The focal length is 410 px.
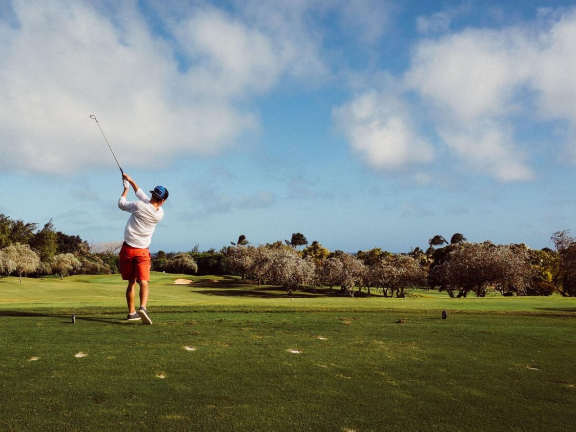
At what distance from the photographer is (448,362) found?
674cm

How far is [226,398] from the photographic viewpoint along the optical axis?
15.1 ft

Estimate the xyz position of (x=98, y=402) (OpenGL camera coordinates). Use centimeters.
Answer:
(-206, -202, -440)

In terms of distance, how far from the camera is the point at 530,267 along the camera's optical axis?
163 feet

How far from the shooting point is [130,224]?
9079 mm

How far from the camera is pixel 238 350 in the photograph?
7.00m

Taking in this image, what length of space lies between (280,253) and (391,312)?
48.8 metres

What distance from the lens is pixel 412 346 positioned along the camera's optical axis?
7929 mm

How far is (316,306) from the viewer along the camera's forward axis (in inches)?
771

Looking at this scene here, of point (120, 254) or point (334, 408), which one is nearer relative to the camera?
point (334, 408)

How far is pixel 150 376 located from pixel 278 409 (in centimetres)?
198

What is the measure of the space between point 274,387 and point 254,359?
137 cm

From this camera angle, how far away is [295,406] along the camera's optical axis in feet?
14.7

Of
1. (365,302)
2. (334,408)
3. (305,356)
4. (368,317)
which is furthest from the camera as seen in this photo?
(365,302)

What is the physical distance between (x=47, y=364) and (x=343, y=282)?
48960 mm

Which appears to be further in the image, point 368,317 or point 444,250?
point 444,250

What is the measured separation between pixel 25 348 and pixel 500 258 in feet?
158

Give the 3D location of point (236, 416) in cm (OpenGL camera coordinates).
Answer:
(-52, -202, -412)

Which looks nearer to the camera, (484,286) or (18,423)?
(18,423)

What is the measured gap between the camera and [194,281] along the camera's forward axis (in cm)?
7240

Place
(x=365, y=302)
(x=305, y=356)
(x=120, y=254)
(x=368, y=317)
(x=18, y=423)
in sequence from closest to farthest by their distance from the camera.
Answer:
(x=18, y=423) → (x=305, y=356) → (x=120, y=254) → (x=368, y=317) → (x=365, y=302)

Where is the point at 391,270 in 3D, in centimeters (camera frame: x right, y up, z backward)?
(1300, -691, -5158)

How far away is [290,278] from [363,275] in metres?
9.95
